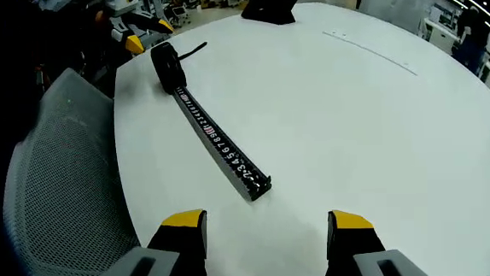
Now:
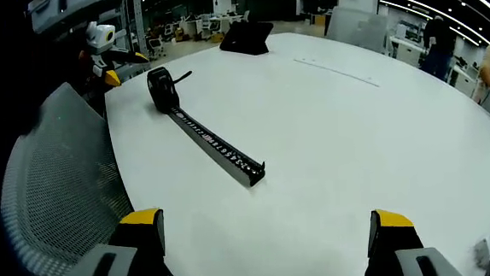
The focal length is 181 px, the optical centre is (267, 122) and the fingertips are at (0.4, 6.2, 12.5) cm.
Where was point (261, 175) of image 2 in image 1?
[265, 189]
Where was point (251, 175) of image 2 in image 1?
[253, 189]
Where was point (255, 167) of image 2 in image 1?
[260, 179]
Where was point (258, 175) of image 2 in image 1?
[262, 189]
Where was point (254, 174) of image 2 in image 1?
[258, 188]
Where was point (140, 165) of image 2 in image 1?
[138, 157]
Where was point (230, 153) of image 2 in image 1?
[232, 154]
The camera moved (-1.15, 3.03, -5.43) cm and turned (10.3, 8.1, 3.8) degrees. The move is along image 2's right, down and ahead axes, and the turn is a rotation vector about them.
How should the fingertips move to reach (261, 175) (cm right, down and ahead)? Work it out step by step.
Same point in image 1: (265, 189)
Lens distortion: small
Without the rotation = (265, 189) rotated by (-10.3, -8.1, -3.8) degrees = (244, 231)
Shift in y = 231 - 175 = 56 px
Pixels from centre = 231 - 122 = 109 px
Depth = (focal length · move down - pixels from centre · move ahead) / shift = (181 · 3.03 - 109 · (-5.43)) / 56 = (548.43 - (-591.87)) / 56 = 1140.3 / 56 = 20.4 cm
Right of the camera = (x - centre x) · depth / focal length = (261 - 267) · 20.4 / 181 = -0.7 cm
Down from the camera = (y - centre y) · depth / focal length = (175 - 122) · 20.4 / 181 = 6.0 cm
Offset = (right, down, depth) - fingertips = (-0.7, 6.0, 20.4) - (0.4, 6.2, 12.5) = (-1.1, -0.2, 7.9) cm
Between the fingers? no
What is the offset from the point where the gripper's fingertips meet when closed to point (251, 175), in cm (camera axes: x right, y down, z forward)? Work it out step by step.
Same point in image 1: (253, 189)
Lens distortion: small
Without the rotation = (253, 189) rotated by (-10.3, -8.1, -3.8) degrees = (230, 233)
Shift in y = 233 - 175 = 58 px
Pixels from centre = 233 - 122 = 111 px
Depth = (focal length · move down - pixels from centre · move ahead) / shift = (181 · 3.03 - 111 · (-5.43)) / 58 = (548.43 - (-602.73)) / 58 = 1151.16 / 58 = 19.8 cm
Right of the camera ≈ -1.8 cm
Down from the camera ≈ 6.0 cm
Offset = (right, down, depth) - fingertips = (-1.8, 6.0, 19.8) - (0.4, 6.2, 12.5) = (-2.2, -0.2, 7.3) cm
Between the fingers? no
